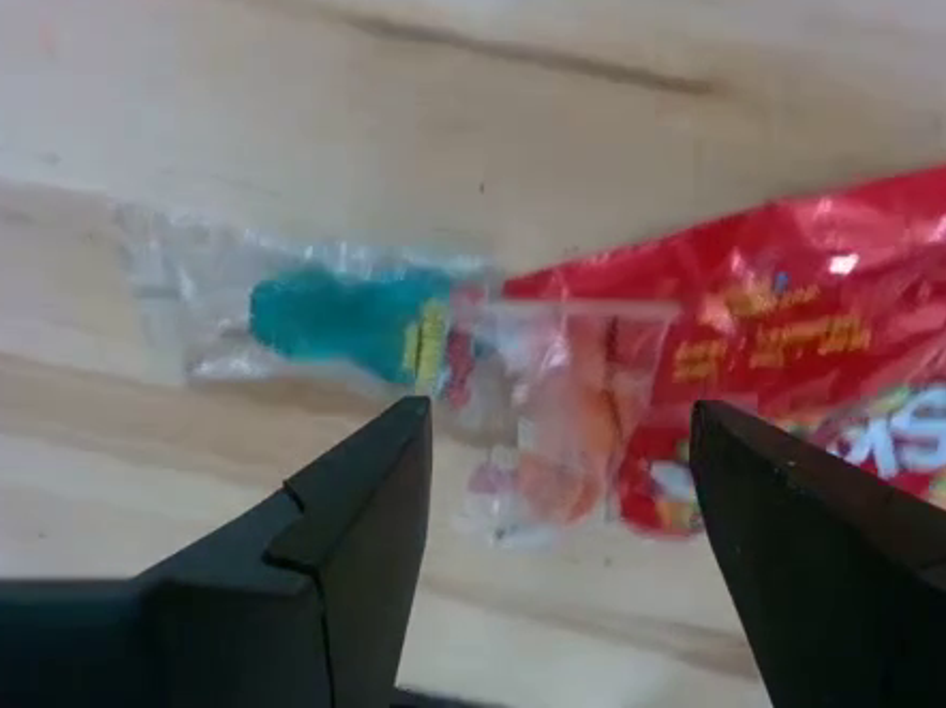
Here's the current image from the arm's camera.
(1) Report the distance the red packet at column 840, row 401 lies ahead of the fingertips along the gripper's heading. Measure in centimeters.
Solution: 1.0
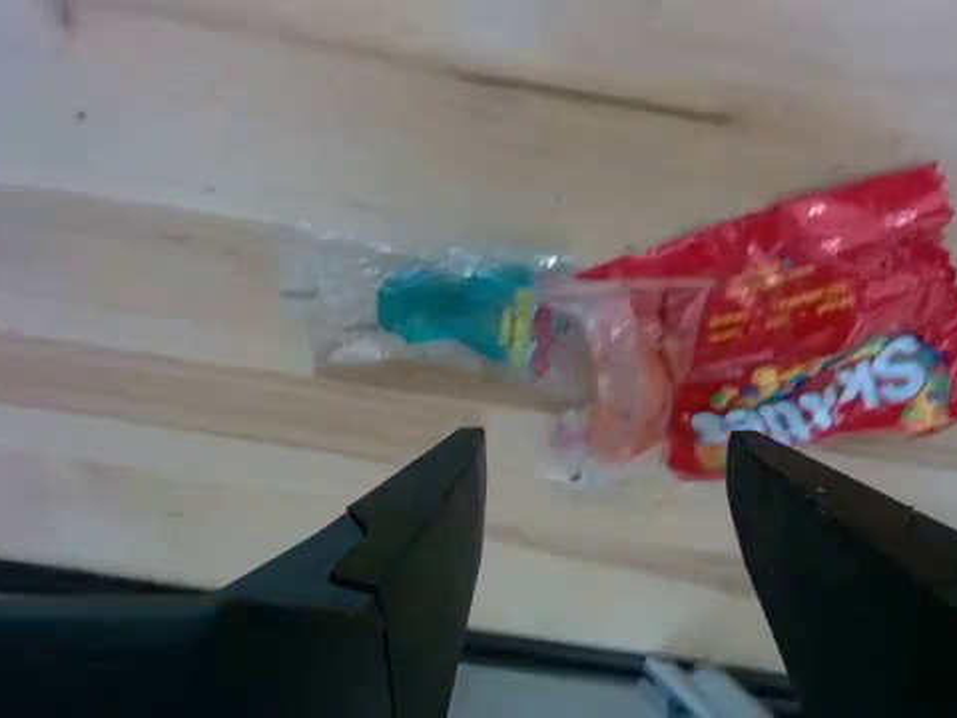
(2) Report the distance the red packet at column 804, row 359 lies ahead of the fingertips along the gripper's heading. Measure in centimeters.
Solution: 4.3
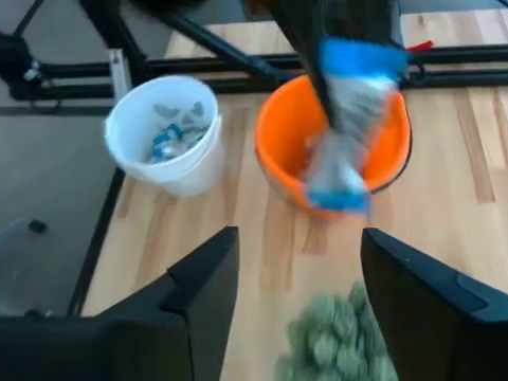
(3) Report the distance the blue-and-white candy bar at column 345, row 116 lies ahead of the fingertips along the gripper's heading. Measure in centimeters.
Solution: 4.3
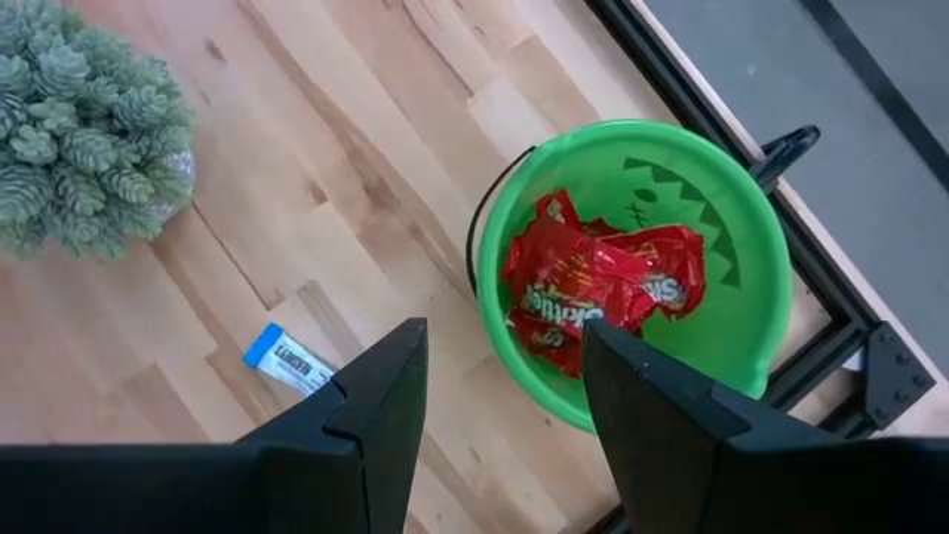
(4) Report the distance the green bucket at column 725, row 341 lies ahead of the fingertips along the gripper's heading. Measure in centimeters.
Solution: 14.7
